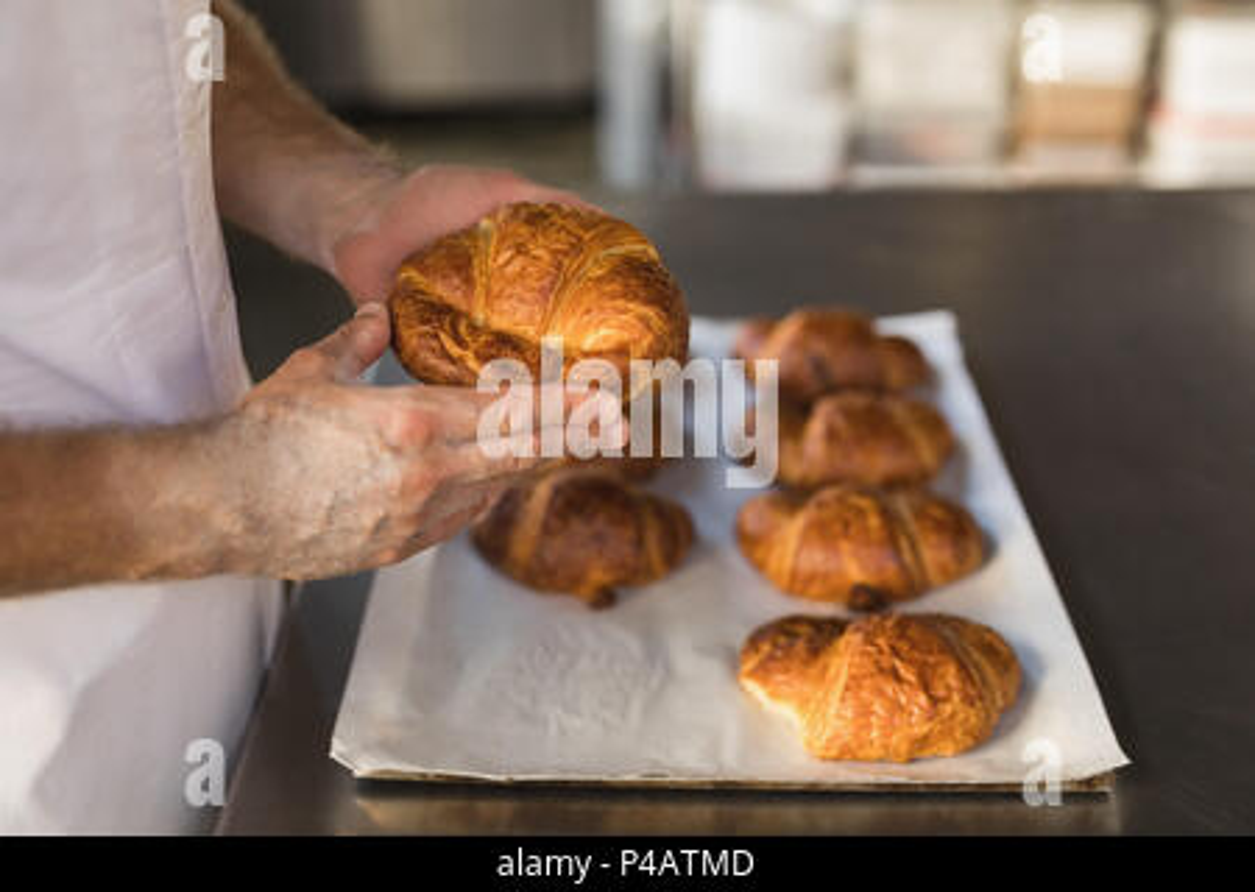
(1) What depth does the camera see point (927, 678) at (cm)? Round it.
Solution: 97 centimeters
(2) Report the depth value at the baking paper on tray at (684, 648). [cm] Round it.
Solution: 105 centimeters
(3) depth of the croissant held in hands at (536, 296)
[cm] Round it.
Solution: 95 centimeters
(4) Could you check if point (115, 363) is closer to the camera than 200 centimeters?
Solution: yes
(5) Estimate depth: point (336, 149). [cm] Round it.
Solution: 107 centimeters
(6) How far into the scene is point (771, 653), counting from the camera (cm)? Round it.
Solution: 101 centimeters
